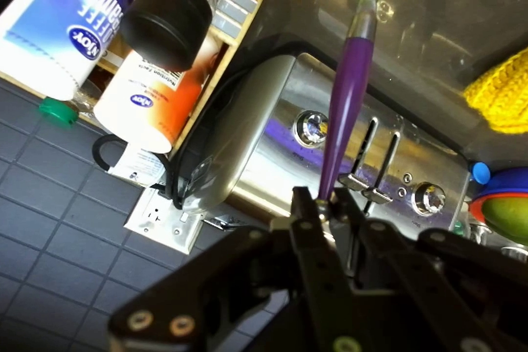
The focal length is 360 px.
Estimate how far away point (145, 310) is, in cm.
8.8
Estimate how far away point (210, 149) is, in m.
0.456
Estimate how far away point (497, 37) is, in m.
0.312
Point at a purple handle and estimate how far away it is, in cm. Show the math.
Location: (354, 65)
Edge pixels: (324, 199), (361, 37)
Size in pixels = √((361 - 324)² + (199 - 37)²) = 166 px
True size ≈ 6.5 cm
Depth = focal length · true size / size in pixels = 360 · 6.5 / 166 = 14.1 cm
